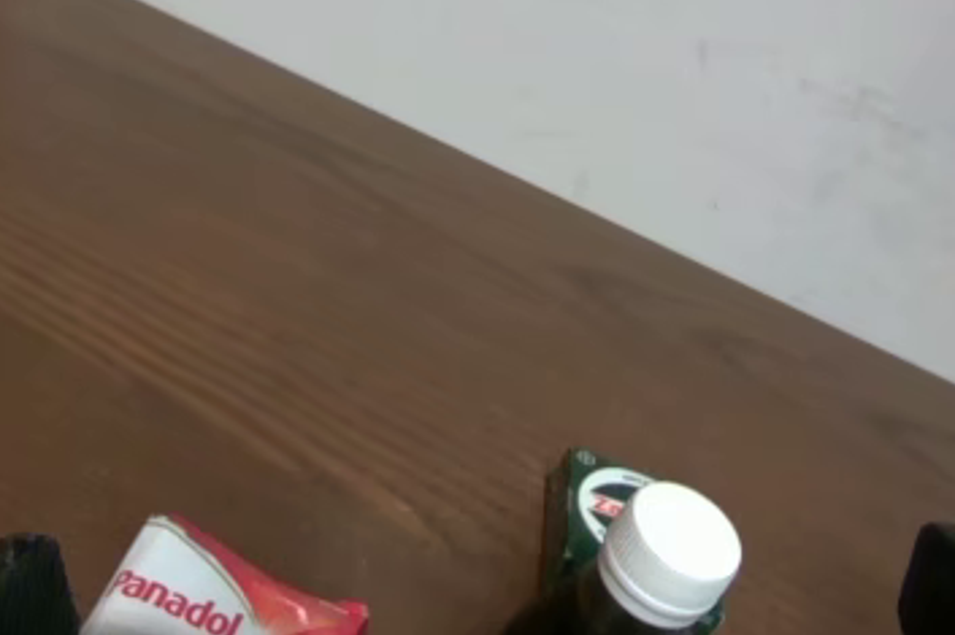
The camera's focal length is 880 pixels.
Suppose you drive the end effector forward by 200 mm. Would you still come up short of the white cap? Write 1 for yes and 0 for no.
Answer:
0
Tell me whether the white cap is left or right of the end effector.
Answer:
right
